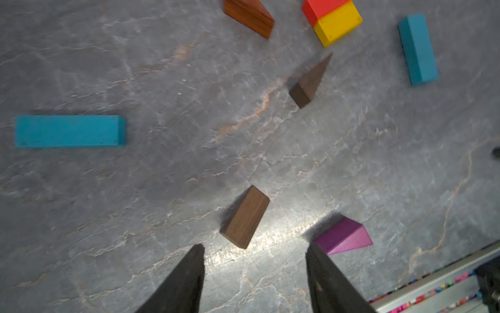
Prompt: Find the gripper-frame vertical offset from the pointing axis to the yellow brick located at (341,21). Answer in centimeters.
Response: Up 12.9 centimeters

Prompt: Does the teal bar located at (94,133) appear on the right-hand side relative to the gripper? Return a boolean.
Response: False

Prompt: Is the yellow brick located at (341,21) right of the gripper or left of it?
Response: Right

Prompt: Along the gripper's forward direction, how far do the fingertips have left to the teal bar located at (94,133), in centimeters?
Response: 10.5 centimeters

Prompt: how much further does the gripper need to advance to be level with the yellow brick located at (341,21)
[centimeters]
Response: 21.3 centimeters

